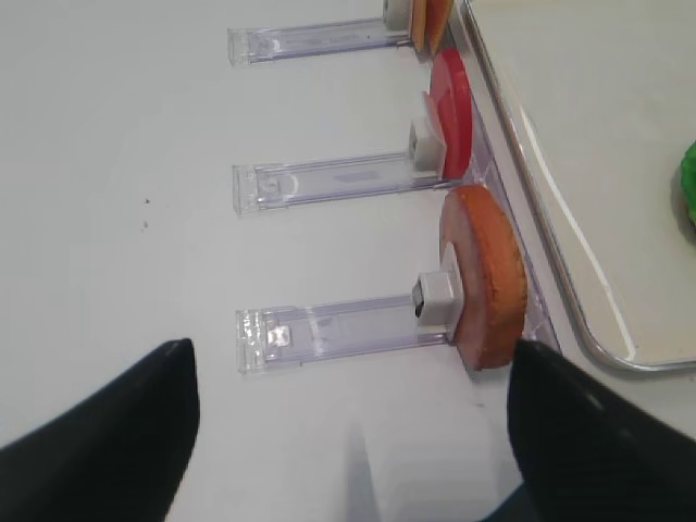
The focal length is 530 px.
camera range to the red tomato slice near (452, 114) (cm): 32.7
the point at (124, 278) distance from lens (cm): 34.8
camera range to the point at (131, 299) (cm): 34.1
